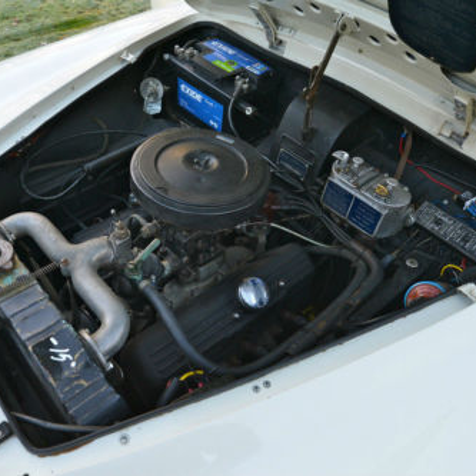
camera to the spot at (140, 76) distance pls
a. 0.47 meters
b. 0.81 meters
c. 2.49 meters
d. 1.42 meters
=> c.
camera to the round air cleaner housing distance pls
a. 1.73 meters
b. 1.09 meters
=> a.
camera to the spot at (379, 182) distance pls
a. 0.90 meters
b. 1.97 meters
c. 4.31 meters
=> b.
